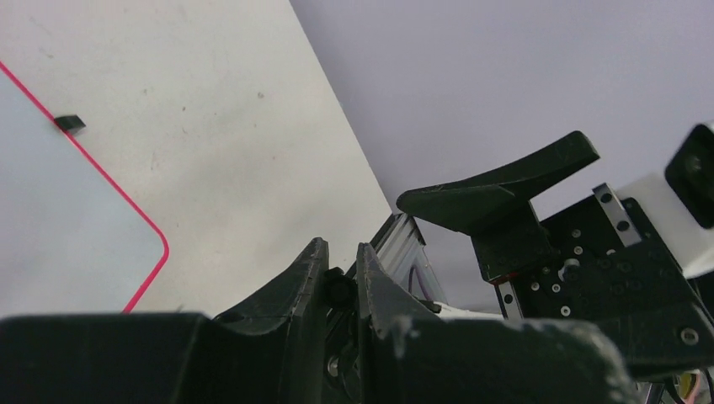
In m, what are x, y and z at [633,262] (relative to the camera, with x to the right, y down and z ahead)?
(0.145, 0.029, 0.188)

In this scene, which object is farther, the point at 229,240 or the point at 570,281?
the point at 229,240

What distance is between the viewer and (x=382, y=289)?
92mm

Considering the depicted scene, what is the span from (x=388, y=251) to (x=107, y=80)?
53.4 cm

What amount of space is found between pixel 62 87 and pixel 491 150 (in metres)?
0.625

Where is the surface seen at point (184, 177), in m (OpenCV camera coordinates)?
(-0.203, -0.035, 0.433)

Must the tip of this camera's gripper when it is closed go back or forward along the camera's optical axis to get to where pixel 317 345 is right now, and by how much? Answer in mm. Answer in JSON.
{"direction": "back", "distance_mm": 43}

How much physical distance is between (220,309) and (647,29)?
0.671 metres

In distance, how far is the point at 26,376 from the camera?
0.101 ft

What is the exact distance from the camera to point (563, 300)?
0.210m

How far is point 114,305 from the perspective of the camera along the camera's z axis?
287mm

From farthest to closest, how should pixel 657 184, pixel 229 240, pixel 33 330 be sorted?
pixel 229 240
pixel 657 184
pixel 33 330

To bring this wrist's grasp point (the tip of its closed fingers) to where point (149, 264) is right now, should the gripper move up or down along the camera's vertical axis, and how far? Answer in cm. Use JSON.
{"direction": "down", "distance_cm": 3.8}

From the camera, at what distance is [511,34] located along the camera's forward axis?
1.857 ft

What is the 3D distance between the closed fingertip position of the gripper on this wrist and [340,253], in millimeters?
479

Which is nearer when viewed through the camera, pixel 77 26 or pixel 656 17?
pixel 77 26

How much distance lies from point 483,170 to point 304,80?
37.3cm

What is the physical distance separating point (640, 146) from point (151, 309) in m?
0.712

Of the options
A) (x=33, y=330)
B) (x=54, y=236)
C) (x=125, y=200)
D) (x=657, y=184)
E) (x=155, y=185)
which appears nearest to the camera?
(x=33, y=330)

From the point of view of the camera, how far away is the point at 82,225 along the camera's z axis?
29.4cm

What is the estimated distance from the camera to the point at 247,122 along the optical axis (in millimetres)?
521

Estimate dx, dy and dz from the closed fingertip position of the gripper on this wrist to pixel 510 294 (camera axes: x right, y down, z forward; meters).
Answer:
(0.107, 0.040, 0.088)

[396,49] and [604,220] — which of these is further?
[396,49]

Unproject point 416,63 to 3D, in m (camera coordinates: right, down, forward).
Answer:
(0.110, -0.257, 0.652)

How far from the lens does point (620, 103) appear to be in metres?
0.546

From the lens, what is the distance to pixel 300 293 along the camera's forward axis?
0.295 feet

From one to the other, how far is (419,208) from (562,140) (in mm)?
97
